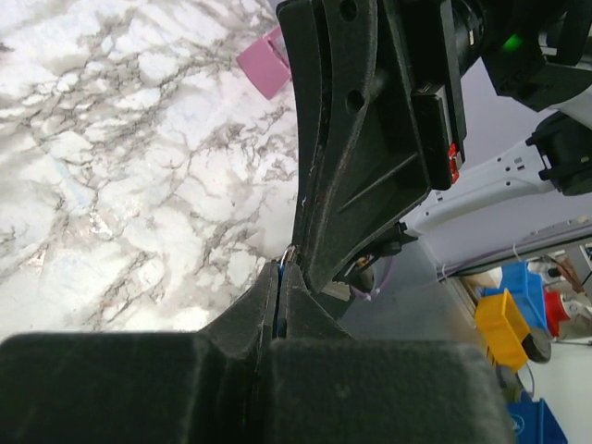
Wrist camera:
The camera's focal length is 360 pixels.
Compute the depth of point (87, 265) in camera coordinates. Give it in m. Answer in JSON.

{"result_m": 0.369}

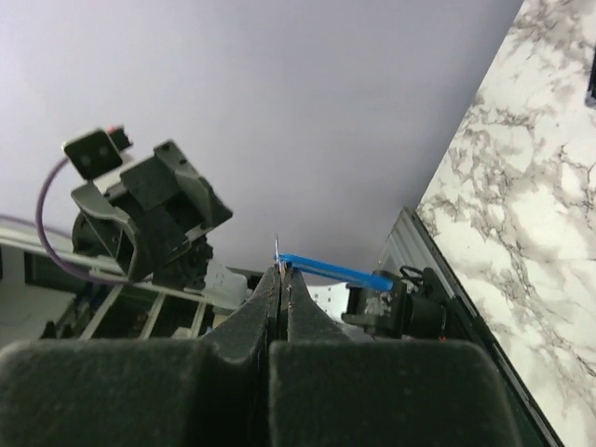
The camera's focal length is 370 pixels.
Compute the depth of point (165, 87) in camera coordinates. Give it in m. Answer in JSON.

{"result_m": 0.651}

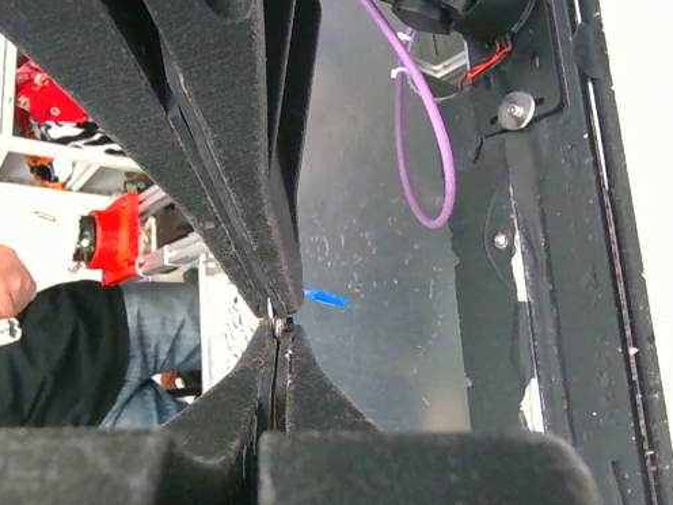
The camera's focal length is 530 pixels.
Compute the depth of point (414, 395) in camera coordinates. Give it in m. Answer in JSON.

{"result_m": 0.484}

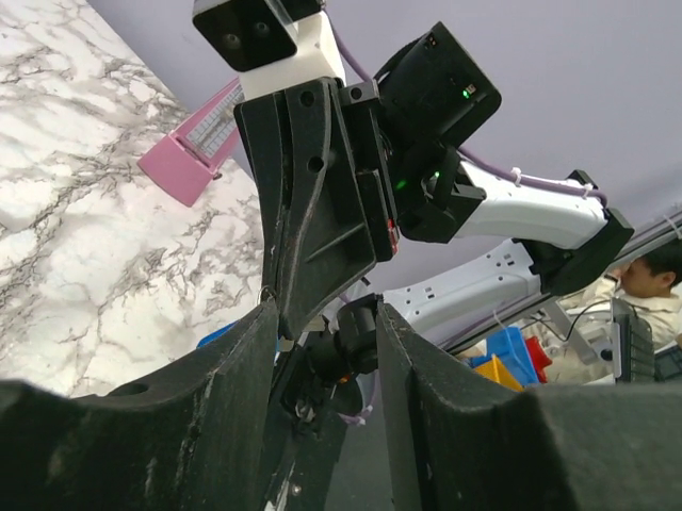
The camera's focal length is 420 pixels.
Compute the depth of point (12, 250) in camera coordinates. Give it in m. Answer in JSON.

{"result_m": 0.388}

